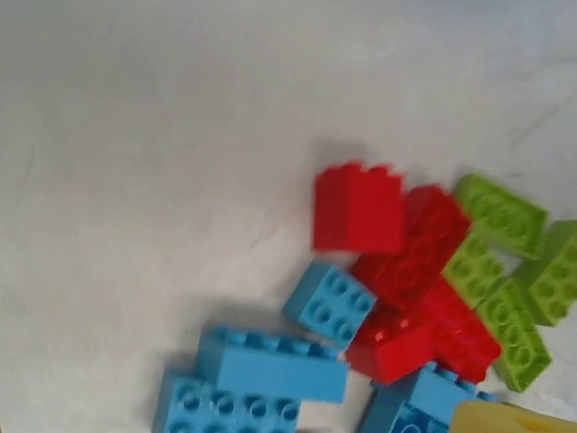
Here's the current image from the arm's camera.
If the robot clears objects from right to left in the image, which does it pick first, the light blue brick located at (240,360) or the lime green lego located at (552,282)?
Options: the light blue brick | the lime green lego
the lime green lego
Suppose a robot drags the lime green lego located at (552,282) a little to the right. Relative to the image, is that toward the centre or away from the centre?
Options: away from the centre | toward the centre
away from the centre
